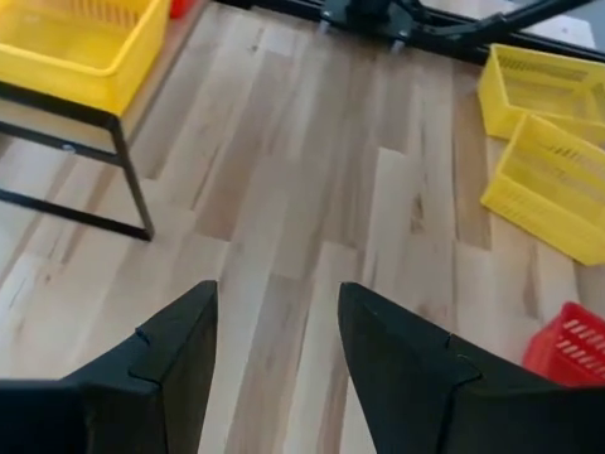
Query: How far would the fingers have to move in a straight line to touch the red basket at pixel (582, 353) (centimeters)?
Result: roughly 39.6 cm
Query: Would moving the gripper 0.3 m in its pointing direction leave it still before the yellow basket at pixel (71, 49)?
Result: Nope
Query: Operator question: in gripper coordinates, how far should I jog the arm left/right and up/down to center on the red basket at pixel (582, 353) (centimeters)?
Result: To center the red basket at pixel (582, 353) on the tool axis, the gripper moves 29.0 cm to the right and 17.2 cm down.
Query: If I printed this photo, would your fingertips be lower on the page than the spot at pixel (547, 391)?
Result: Nope.
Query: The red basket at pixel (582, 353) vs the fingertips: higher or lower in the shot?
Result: The red basket at pixel (582, 353) is lower in the shot.
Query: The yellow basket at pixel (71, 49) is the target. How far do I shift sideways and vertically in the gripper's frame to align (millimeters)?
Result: Move 137 mm to the left and 78 mm up.
